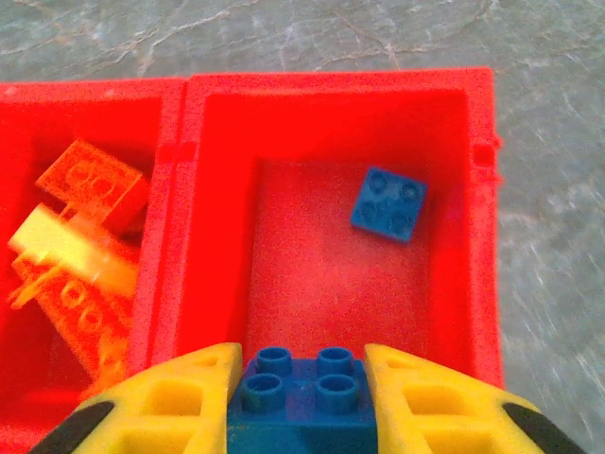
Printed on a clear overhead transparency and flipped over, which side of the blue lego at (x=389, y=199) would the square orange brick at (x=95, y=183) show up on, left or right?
Right
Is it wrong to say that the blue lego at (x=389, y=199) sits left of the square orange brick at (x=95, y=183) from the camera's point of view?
Yes
